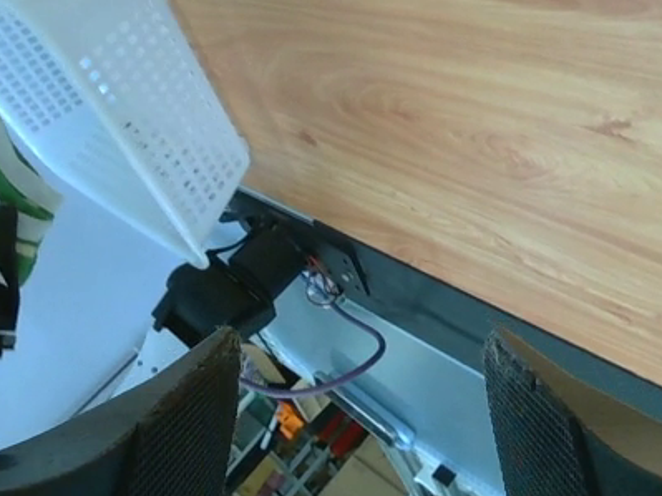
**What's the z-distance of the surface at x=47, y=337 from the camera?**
87.1 centimeters

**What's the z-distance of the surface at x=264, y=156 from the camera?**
58.2 centimeters

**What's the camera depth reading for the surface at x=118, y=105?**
45.2 centimeters

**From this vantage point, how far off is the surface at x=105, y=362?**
94.6 centimeters

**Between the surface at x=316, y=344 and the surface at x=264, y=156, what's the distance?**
44.4 centimeters

